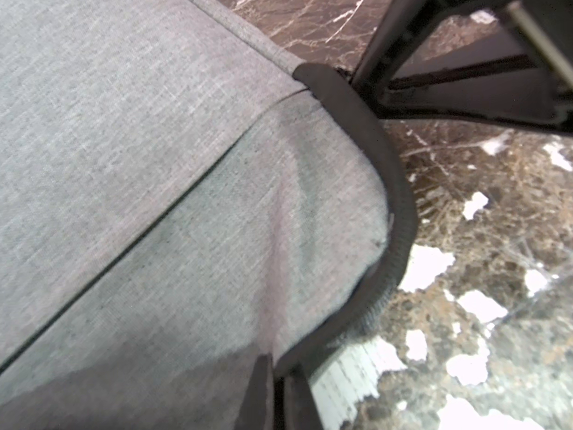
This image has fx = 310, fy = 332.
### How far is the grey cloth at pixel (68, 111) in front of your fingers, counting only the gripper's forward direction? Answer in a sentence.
The along-axis distance from the fingertips to the grey cloth at pixel (68, 111) works out to 6.0 centimeters.

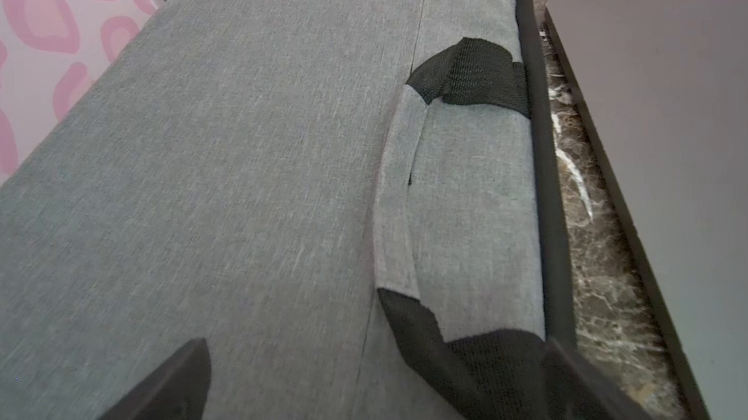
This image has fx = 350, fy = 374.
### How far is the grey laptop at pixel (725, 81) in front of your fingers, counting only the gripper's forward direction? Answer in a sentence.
The along-axis distance from the fingertips to the grey laptop at pixel (725, 81) works out to 14.2 centimeters.

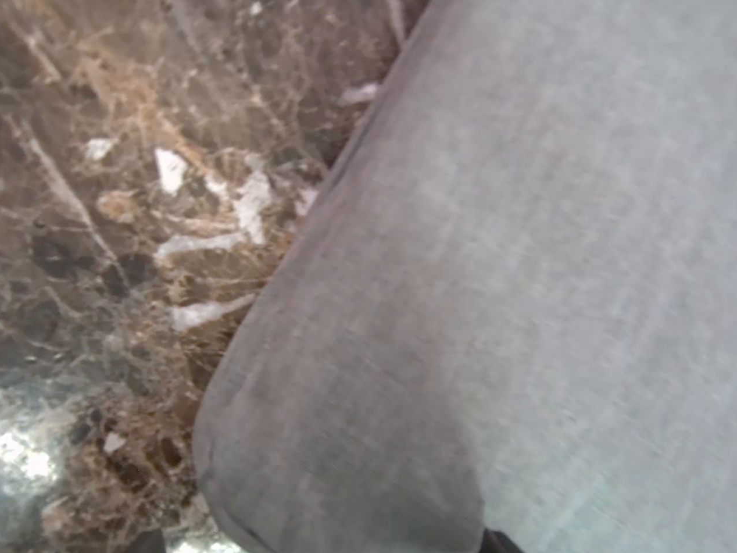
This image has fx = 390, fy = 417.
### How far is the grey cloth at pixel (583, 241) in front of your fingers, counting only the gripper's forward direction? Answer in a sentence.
The along-axis distance from the fingertips to the grey cloth at pixel (583, 241) works out to 4.1 centimeters.

